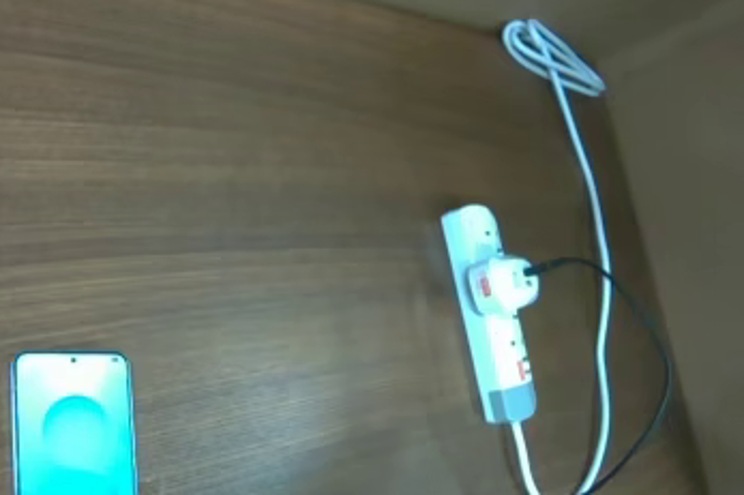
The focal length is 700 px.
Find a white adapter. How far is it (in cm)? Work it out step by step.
Pixel: (496, 290)
Opposite edges: (478, 207), (526, 418)
Span in pixels = sqrt((526 - 478)^2 + (418 - 207)^2) = 216 px
Real span: about 20.0 cm
Depth = focal length * real span / span in pixels = 700 * 20.0 / 216 = 64.8 cm
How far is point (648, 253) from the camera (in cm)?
90.3
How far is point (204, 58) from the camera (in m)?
0.52
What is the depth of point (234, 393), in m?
0.48
